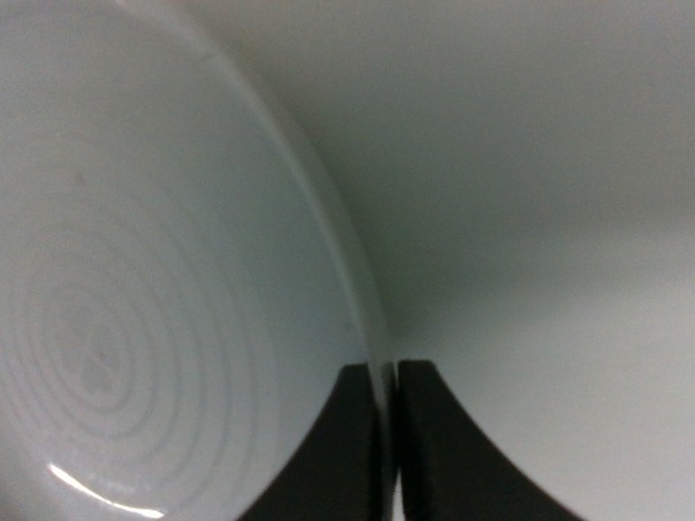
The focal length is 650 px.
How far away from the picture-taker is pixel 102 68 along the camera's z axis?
0.173 meters

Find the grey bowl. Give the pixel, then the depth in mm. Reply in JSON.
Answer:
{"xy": [128, 275], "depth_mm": 182}

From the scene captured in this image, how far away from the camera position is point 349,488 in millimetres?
83

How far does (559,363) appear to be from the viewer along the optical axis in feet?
0.457

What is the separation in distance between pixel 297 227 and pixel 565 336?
0.226 ft

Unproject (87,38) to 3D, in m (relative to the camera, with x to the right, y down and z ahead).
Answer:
(-0.067, -0.057, 0.172)

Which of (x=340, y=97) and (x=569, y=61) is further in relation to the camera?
(x=340, y=97)

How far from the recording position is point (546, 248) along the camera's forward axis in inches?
5.32

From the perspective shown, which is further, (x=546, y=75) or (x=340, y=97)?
(x=340, y=97)

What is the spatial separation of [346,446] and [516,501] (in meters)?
0.025

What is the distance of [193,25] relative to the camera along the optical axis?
0.532 feet

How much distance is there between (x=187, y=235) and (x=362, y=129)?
57mm

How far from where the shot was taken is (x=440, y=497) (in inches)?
3.28

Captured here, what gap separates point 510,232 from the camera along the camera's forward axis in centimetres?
13.8

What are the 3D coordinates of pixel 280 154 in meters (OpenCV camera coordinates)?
(-0.017, -0.027, 0.164)

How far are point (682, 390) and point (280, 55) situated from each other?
11.4 centimetres

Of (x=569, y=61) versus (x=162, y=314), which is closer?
(x=569, y=61)

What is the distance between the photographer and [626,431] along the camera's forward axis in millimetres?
136
